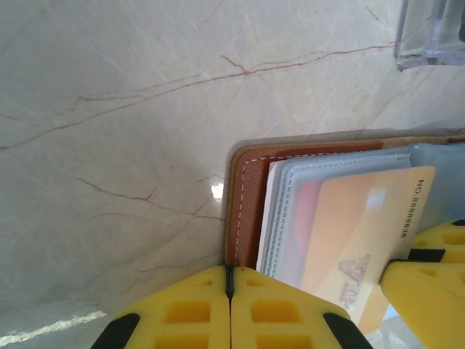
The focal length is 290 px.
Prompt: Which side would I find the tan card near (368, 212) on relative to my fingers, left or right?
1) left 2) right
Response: 2

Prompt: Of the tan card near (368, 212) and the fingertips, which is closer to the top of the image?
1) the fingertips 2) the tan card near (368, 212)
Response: 2

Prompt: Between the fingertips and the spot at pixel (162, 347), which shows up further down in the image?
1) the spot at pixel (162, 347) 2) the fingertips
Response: 1

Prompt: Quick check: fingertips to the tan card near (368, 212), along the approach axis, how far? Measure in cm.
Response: 1.5 cm.

